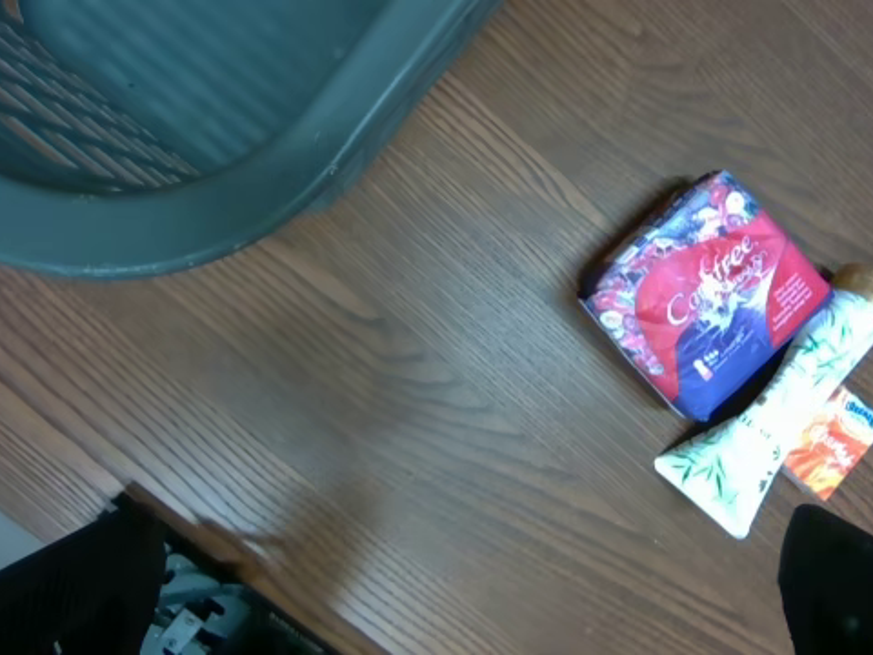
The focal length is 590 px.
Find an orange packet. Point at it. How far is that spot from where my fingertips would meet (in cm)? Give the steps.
Where the fingertips would meet: pixel (457, 538), depth ≈ 9.5 cm
Orange packet: pixel (837, 437), depth ≈ 42.5 cm
Ahead = object depth - fingertip depth = 42.5 - 9.5 = 33.0 cm
Right of the fingertips ≈ 27.2 cm
Down from the fingertips ≈ 4.5 cm
Distance = sqrt(ahead^2 + right^2 + down^2) = sqrt(33.0^2 + 27.2^2 + 4.5^2) = 43.0 cm
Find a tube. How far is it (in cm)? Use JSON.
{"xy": [721, 466], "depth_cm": 40.3}
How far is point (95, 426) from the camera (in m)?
0.394
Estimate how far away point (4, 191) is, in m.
0.175
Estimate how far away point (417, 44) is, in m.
0.185
